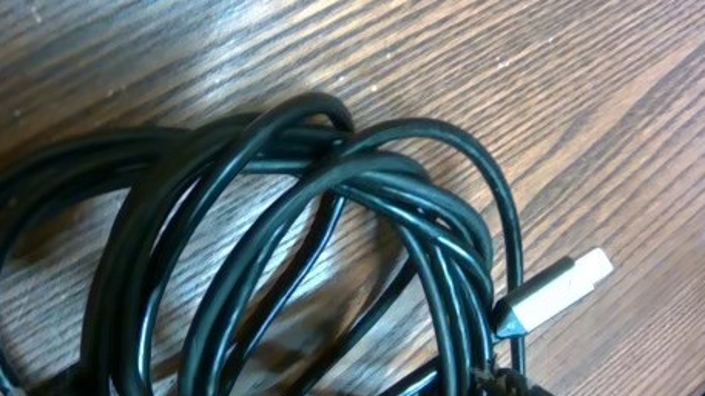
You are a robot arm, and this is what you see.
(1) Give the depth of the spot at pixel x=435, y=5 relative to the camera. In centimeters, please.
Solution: 13.7 centimeters
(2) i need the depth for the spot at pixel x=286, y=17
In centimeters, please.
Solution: 11.8 centimeters
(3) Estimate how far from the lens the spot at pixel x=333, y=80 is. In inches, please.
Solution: 5.1 inches
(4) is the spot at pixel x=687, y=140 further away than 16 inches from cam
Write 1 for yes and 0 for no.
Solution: 0
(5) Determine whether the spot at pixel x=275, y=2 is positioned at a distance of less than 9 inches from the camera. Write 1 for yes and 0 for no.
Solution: 1
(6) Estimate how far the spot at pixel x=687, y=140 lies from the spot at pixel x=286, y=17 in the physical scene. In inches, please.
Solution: 6.9 inches
